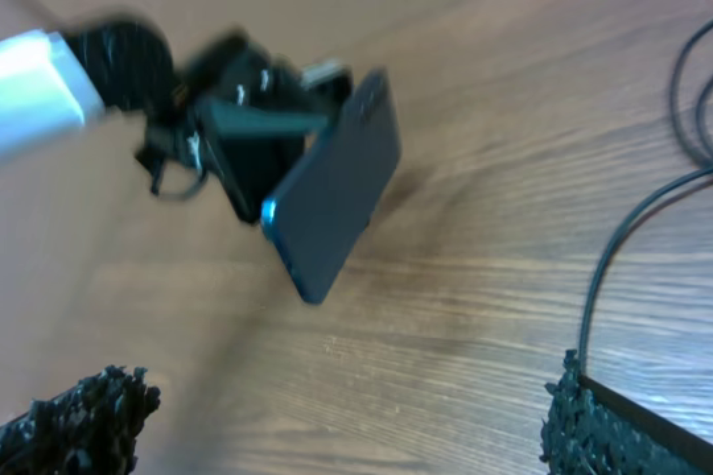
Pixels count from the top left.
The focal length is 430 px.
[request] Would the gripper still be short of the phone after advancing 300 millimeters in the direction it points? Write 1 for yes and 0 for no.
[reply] 0
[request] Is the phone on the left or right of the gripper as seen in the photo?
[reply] Left.
